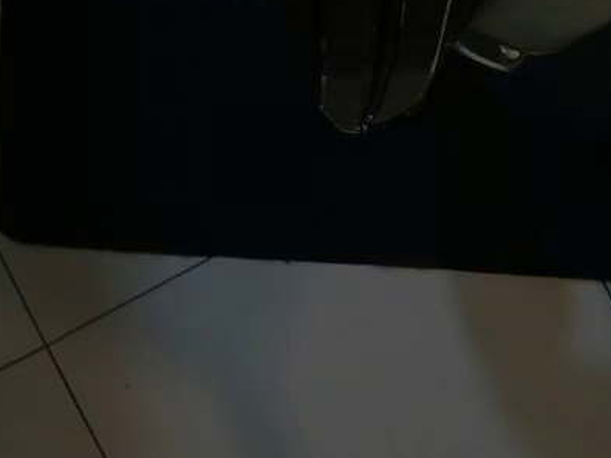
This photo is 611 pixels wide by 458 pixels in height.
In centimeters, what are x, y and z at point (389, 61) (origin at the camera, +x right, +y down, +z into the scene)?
(1.2, -2.3, 8.3)

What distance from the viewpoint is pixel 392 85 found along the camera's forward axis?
0.295 feet

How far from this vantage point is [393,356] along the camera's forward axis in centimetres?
68.1

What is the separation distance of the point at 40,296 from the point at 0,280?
0.054 meters

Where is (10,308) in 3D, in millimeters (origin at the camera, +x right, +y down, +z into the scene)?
(-349, 93, 729)

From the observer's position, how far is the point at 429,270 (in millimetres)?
673

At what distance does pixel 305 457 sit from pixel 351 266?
0.217m

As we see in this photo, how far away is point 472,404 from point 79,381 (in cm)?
44.6

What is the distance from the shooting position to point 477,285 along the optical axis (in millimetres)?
664

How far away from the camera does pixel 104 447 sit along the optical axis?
72.3cm

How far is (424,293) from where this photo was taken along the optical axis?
0.673 meters

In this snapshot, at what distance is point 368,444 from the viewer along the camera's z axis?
2.244 feet

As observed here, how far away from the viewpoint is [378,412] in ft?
2.240

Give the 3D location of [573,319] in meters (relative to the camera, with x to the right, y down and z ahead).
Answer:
(0.285, 0.096, 0.650)

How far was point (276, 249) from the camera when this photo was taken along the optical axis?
2.273 feet

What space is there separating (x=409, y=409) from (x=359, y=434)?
0.061 meters
